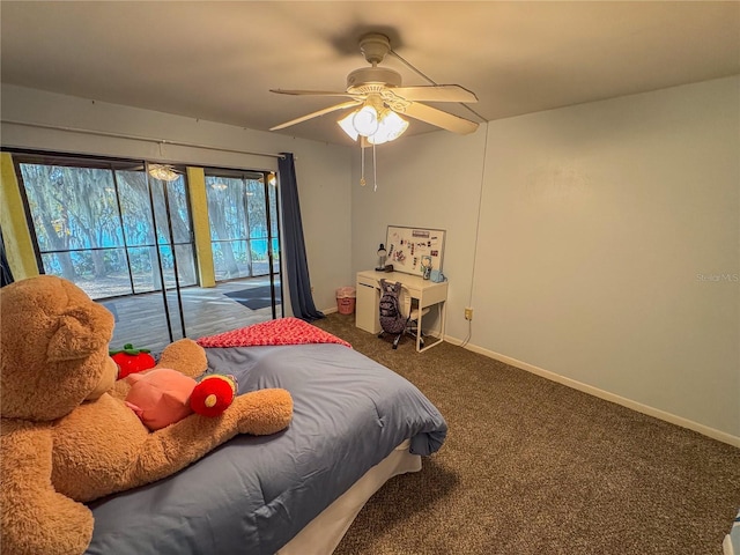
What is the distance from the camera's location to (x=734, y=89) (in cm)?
176

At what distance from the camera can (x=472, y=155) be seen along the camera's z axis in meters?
2.93

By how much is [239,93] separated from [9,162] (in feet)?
6.36

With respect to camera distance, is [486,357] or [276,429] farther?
[486,357]

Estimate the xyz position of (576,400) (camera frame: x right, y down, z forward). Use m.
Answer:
(1.62, 0.96, 2.41)

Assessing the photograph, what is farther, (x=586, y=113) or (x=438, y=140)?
(x=438, y=140)

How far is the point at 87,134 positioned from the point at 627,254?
413cm

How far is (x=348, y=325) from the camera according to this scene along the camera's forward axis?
3832 millimetres

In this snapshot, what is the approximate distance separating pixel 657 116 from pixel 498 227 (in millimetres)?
1235

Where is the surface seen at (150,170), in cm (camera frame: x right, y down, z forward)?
(-197, -96, 276)

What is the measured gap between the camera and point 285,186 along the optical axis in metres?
3.43

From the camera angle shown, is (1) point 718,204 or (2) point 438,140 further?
(2) point 438,140

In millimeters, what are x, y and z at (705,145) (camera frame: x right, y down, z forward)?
(2046, -806, 1874)

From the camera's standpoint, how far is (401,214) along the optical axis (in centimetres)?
363

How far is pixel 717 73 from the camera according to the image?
173 cm

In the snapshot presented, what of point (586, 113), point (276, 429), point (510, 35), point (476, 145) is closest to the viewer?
point (276, 429)

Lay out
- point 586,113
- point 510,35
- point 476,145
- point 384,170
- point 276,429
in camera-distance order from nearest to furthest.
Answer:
point 276,429
point 510,35
point 586,113
point 476,145
point 384,170

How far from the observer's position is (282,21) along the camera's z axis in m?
1.30

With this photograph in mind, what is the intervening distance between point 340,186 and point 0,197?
3.06 metres

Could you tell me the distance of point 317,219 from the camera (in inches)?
155

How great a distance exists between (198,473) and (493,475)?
1528 millimetres

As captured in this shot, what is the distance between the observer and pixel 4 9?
1.22 metres

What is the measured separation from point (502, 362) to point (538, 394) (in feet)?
1.75
